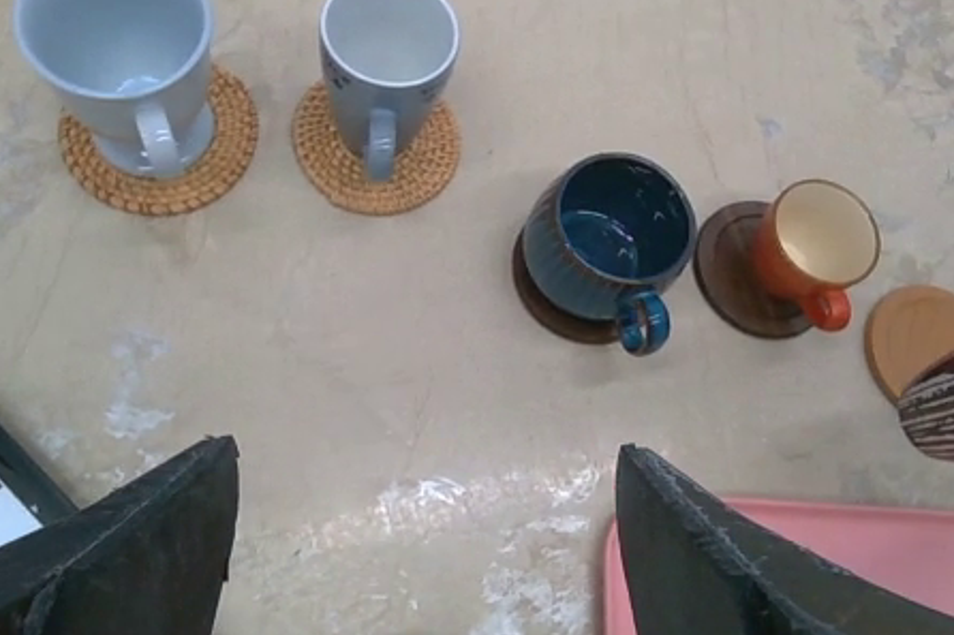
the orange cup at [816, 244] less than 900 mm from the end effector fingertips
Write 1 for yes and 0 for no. 1
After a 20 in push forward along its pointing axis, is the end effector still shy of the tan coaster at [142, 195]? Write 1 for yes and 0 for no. 0
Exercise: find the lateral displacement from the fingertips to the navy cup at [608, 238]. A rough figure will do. right: 9 cm
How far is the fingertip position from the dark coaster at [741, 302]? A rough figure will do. ~39 cm
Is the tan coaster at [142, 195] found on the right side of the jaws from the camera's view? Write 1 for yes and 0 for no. 0
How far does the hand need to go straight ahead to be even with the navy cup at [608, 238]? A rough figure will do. ~28 cm
